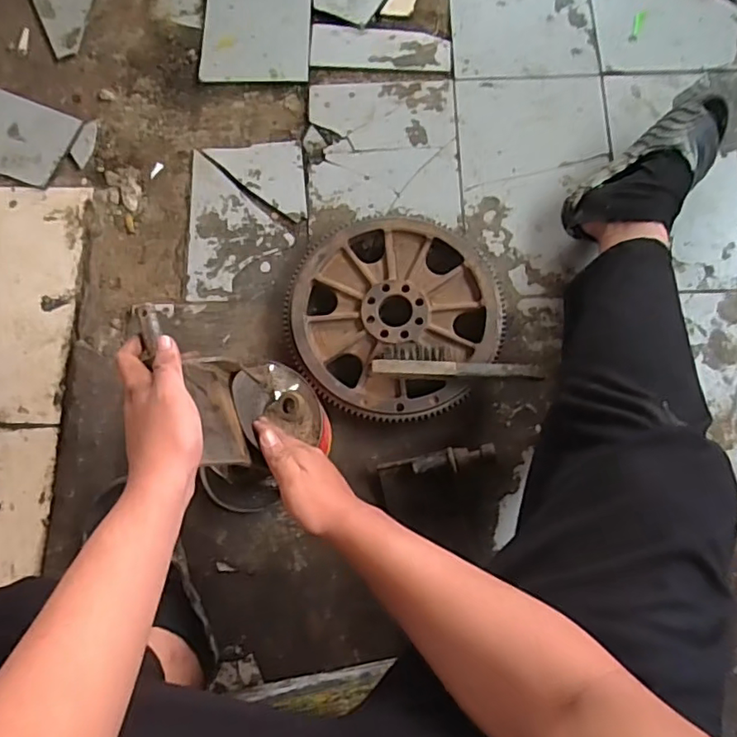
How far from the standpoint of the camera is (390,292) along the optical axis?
81.0cm

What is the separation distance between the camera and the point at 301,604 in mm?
763

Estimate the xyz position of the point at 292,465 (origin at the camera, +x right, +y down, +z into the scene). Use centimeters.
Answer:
(-7.4, 9.5, 54.9)

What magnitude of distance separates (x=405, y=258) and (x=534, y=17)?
0.480 m

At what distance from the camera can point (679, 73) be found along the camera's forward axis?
887 mm

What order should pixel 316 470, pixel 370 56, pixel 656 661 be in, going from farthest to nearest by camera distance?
1. pixel 370 56
2. pixel 316 470
3. pixel 656 661

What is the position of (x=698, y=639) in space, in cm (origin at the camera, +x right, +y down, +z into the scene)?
(26.4, 21.7, 44.9)

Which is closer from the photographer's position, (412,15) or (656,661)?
(656,661)

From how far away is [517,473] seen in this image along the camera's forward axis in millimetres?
791

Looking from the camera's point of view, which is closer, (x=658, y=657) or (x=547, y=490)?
(x=658, y=657)

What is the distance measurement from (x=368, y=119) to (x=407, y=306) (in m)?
0.332

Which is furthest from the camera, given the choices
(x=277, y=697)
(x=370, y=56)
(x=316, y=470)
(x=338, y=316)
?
(x=370, y=56)

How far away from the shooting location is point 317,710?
614 millimetres

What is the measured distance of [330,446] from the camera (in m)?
0.801

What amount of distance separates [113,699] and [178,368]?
0.237 metres

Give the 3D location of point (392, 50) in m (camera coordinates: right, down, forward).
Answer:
(0.039, -0.520, 0.918)

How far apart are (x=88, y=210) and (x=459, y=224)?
58.1 centimetres

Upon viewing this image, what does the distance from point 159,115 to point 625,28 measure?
76.3cm

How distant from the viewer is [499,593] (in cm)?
45.0

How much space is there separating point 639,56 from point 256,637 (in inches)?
40.84

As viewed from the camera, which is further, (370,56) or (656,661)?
(370,56)

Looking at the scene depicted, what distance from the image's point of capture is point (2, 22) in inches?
36.41

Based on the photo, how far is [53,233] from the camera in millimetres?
879
